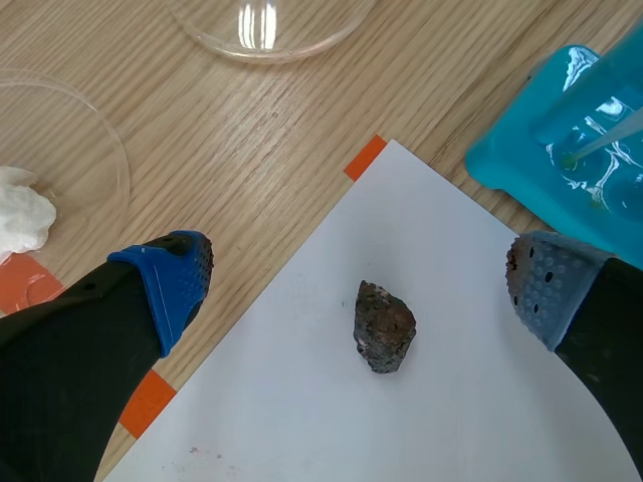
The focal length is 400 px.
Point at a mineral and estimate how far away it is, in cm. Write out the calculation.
Position in the image: (384, 325)
Edges: (354, 326), (415, 329)
Span in pixels = √((415 - 354)² + (329 - 326)²) = 61 px
Physical span ≈ 1.9 cm
Depth = focal length × physical span / span in pixels = 400 × 1.9 / 61 = 12.5 cm
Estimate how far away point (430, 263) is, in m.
0.139
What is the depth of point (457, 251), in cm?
13.9
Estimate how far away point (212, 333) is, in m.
0.136
